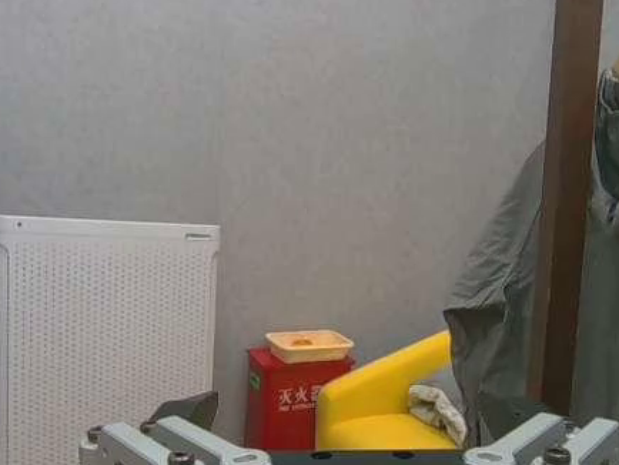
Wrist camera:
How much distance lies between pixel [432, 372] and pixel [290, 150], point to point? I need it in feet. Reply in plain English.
As the crow flies, pixel [432, 372] to pixel [290, 150] is 3.2ft.

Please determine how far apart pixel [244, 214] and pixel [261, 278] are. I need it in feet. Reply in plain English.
The straight-line distance between pixel [244, 214] and pixel [261, 278] is 0.8ft.

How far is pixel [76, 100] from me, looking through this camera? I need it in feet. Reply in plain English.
Looking through the camera, pixel [76, 100] is about 6.0ft away.

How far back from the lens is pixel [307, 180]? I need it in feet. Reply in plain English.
The depth of pixel [307, 180] is 7.1ft.

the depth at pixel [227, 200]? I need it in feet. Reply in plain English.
Looking through the camera, pixel [227, 200] is about 6.7ft away.

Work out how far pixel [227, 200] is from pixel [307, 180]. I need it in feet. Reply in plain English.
The estimated distance from pixel [307, 180] to pixel [227, 200] is 1.1ft.

